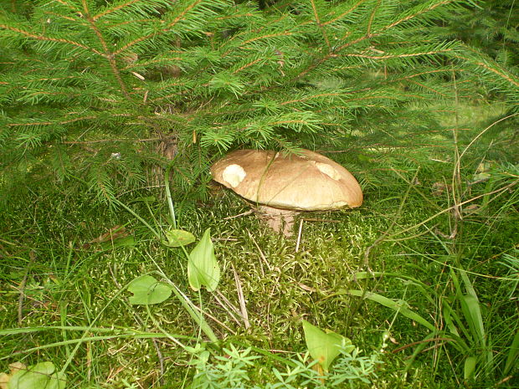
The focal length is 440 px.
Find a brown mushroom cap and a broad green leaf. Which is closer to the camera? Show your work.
Brown mushroom cap: at (288, 180), depth ≈ 39.1 cm
Broad green leaf: at (393, 306), depth ≈ 34.2 cm
Comparison: 34.2 < 39.1
Closer: broad green leaf
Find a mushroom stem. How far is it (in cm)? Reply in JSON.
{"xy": [278, 219], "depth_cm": 45.8}
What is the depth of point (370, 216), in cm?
48.4
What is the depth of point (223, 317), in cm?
36.9
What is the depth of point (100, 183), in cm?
37.4
